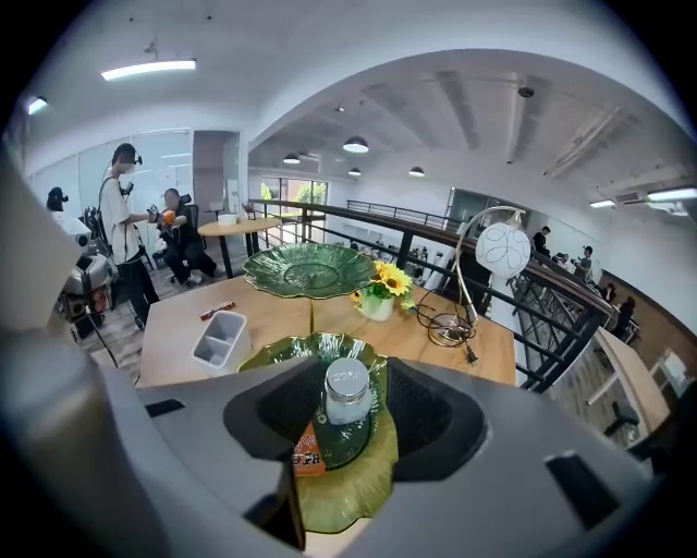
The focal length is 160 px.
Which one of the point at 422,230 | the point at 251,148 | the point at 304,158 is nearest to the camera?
the point at 422,230

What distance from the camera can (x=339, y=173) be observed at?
555.7 cm

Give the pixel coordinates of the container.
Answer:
[220,338]

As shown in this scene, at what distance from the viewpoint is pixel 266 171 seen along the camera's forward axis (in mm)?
4194

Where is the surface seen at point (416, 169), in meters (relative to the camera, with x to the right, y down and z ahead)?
(2.159, -3.508, 4.546)

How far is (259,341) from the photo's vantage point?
38.1 cm

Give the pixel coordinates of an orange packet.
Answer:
(308, 452)

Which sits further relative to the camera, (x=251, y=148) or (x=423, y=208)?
(x=423, y=208)

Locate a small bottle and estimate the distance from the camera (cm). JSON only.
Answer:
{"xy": [349, 391], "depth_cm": 9.9}

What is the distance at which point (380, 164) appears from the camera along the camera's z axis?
5086mm

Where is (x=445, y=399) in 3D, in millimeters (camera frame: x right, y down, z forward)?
(36, 46, 49)

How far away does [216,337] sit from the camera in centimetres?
32.1

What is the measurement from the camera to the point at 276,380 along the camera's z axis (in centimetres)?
6.1

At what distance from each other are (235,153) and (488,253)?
3956mm

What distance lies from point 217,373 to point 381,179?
21.030 ft

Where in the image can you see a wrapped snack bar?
[216,312]

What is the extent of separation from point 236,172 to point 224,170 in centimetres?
58.7

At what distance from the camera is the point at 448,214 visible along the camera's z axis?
4.734 metres

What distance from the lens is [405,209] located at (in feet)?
17.360

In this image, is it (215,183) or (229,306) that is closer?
(229,306)

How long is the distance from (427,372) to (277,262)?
209mm
